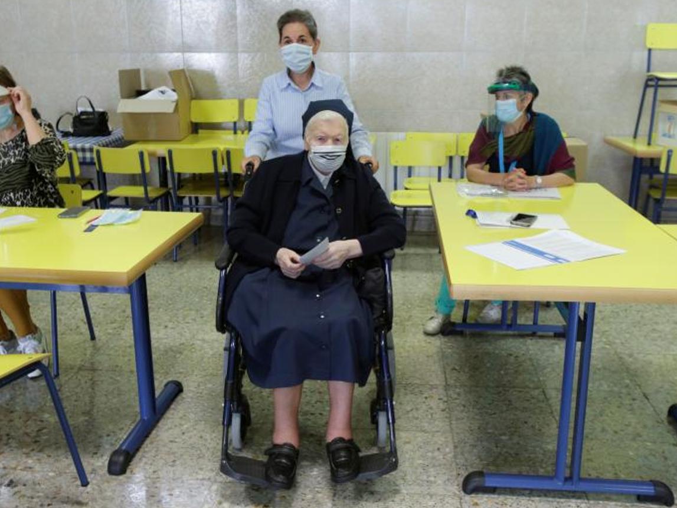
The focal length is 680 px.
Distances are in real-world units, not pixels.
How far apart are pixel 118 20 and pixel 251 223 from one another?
3.71m

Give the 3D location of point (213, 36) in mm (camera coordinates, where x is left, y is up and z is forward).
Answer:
(976, 1700, 5291)

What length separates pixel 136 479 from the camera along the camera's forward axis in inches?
88.6

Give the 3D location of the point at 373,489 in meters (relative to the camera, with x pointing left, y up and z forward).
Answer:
(-0.11, -0.76, 2.19)

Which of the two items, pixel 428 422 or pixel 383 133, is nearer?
pixel 428 422

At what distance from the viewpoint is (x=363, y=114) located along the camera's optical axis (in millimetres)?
5359

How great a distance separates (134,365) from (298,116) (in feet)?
4.74

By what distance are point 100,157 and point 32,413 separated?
2207mm

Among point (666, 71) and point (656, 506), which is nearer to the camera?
point (656, 506)

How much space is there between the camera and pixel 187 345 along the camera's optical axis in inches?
129

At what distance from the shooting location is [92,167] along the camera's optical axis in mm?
5570

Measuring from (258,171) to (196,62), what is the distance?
330 cm

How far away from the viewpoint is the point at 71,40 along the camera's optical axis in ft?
17.8

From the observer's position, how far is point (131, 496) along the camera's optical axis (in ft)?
7.11

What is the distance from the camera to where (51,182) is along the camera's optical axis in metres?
3.01

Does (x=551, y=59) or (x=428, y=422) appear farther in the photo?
(x=551, y=59)

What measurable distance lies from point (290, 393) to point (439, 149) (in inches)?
117

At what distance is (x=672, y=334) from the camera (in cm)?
341

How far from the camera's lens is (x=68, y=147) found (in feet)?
15.3

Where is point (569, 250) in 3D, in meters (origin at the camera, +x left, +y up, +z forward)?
(-0.71, 0.01, 2.09)

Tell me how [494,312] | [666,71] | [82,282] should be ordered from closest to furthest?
1. [82,282]
2. [494,312]
3. [666,71]

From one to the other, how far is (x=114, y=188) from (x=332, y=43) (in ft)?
6.56

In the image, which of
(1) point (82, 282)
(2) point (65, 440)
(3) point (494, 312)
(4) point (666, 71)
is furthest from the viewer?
(4) point (666, 71)
